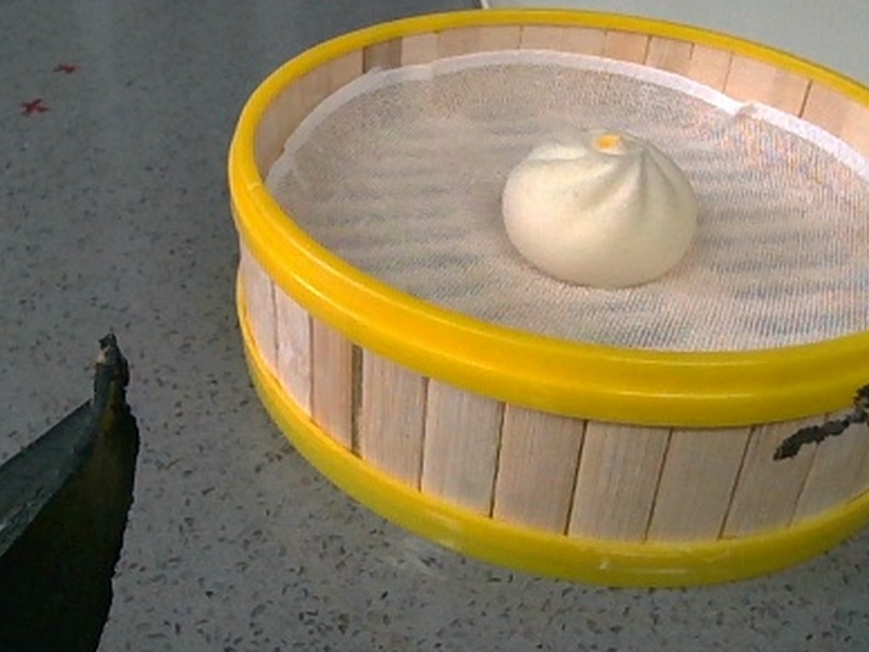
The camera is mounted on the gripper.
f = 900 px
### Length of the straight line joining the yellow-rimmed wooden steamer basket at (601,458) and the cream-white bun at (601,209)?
86 mm

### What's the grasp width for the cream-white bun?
58 mm

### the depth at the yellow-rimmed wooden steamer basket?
187 mm

